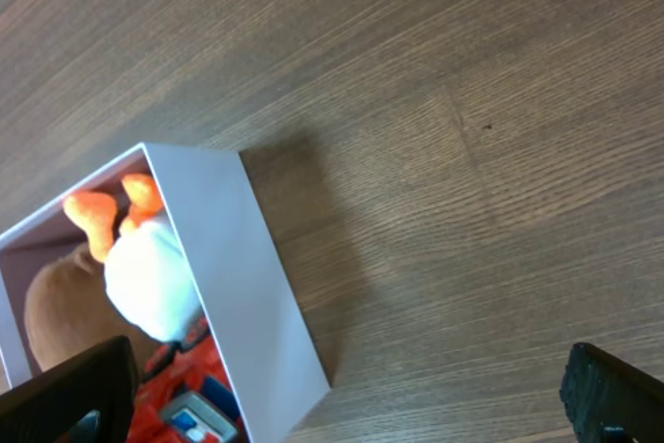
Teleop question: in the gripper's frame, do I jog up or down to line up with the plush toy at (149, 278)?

down

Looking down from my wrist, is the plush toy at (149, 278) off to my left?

yes

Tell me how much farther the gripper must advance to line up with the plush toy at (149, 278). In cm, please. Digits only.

16.3

